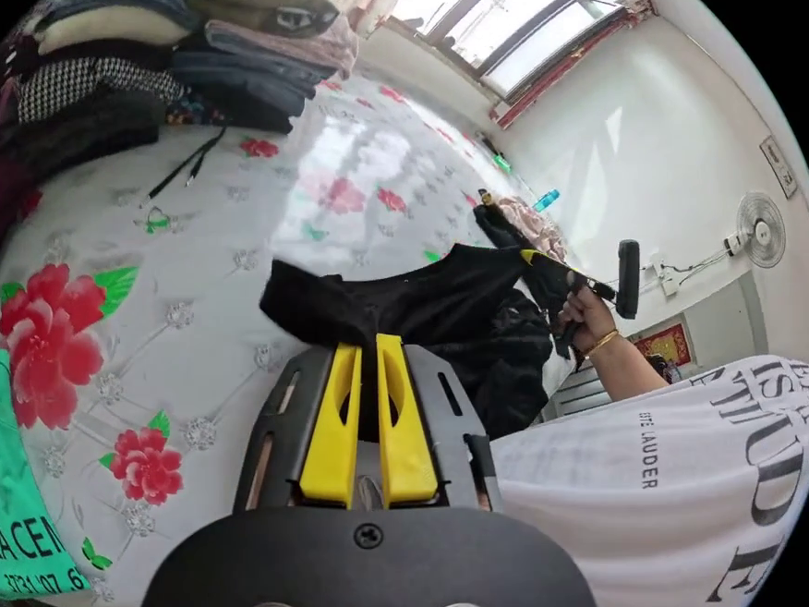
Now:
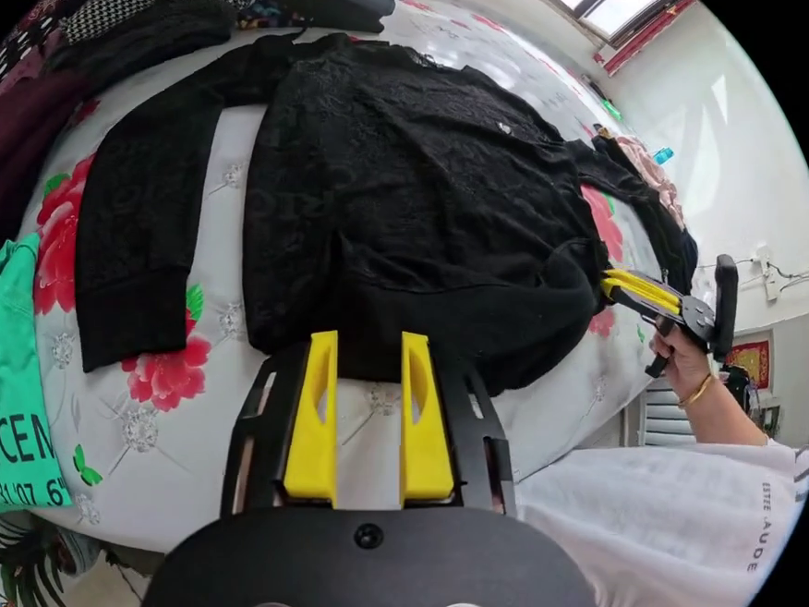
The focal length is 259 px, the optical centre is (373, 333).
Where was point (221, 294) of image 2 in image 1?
[181, 417]
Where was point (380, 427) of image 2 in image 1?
hidden
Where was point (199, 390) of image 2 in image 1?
[180, 487]
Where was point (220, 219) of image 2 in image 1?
[169, 356]
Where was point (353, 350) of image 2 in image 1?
hidden
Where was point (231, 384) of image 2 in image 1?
[201, 480]
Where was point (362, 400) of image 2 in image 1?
hidden
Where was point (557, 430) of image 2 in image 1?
hidden
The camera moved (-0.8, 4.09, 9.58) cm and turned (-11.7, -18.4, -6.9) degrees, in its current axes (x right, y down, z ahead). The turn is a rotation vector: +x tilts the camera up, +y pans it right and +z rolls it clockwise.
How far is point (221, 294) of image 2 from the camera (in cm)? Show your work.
Same point in image 1: (181, 417)
Lens distortion: too large to triangulate
Depth by eye ≈ 16.2 cm
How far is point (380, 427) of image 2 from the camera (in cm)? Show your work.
Same point in image 1: hidden, so can't triangulate
Depth by eye ≈ 16.8 cm
